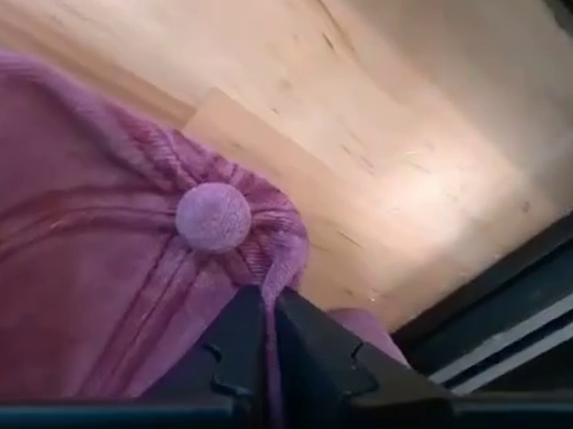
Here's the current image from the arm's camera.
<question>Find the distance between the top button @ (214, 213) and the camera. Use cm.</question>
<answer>In camera coordinates, the top button @ (214, 213) has a depth of 11.9 cm.</answer>
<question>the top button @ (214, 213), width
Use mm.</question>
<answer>The top button @ (214, 213) is roughly 20 mm across.</answer>
